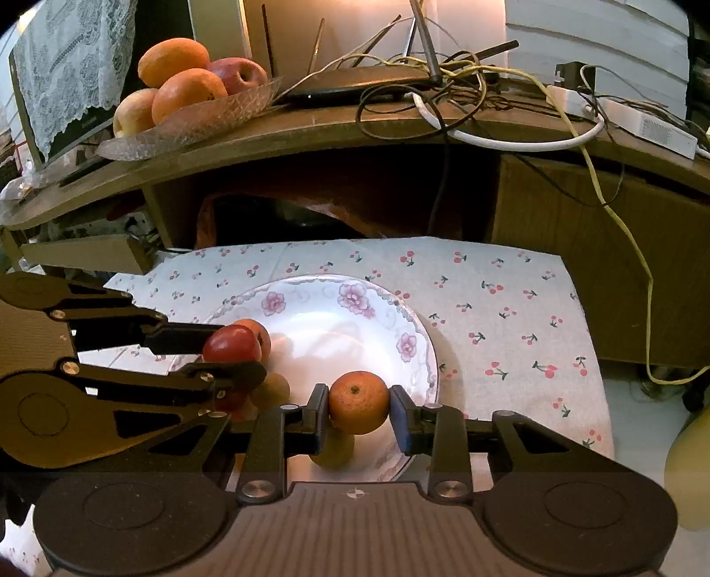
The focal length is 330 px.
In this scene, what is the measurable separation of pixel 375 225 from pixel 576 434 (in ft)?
0.929

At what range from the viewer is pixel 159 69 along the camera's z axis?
0.252 meters

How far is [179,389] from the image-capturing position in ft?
0.371

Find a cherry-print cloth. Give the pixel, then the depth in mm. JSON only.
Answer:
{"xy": [510, 311], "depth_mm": 236}

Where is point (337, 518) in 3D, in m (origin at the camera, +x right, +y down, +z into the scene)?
(-0.003, 0.035, 0.047)

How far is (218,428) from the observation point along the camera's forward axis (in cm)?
7.8

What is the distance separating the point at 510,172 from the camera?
245 millimetres

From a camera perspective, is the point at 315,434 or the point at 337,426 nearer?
the point at 315,434

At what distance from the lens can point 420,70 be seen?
335mm

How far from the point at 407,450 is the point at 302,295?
0.570ft

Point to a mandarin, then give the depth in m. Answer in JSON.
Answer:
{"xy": [358, 400], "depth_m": 0.134}

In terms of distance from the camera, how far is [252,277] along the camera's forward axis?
320 mm

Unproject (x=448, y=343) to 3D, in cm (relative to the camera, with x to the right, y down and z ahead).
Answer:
(6.5, 2.3, 22.6)

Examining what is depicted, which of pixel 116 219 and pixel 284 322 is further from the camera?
pixel 116 219

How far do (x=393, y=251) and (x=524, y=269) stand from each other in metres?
0.121

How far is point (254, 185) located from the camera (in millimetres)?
387

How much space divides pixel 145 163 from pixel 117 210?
162mm

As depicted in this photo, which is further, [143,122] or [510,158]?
[143,122]

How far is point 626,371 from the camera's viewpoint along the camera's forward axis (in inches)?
17.90
